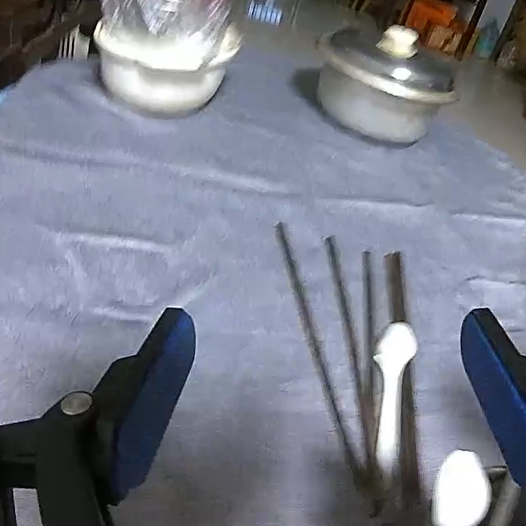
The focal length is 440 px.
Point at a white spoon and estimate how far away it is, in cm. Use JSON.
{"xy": [462, 494], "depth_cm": 14.2}
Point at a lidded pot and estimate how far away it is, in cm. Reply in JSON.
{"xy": [383, 94], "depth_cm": 55.2}
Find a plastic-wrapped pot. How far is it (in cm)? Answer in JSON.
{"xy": [163, 58], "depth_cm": 43.3}
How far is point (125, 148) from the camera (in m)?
0.426
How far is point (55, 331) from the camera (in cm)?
24.8
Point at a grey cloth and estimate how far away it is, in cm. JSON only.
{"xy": [95, 210], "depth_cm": 34.6}
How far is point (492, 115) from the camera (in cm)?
295.1
